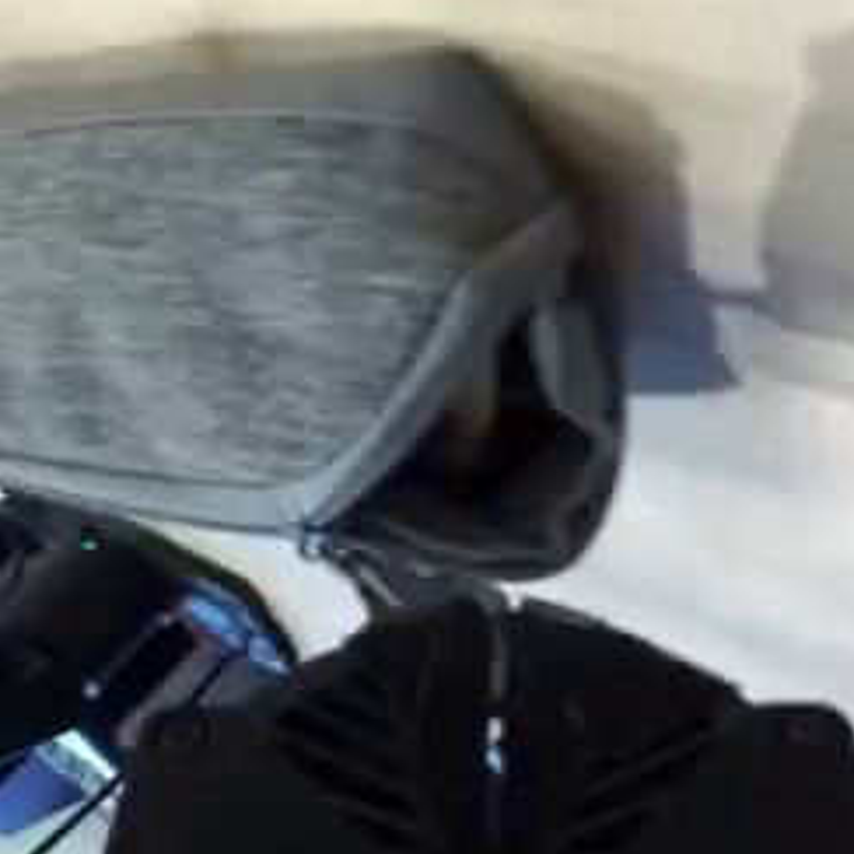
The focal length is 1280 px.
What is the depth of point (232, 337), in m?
0.234
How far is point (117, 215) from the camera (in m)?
0.254
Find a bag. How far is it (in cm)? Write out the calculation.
Pixel: (229, 320)
Edges: (211, 522), (290, 67)
Apparent size = √((290 − 211)² + (522 − 67)²) = 462 px
Actual size ≈ 8.7 cm
Depth = focal length × actual size ÷ apparent size = 1280 × 8.7 ÷ 462 = 24.1 cm
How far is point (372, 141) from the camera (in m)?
0.222
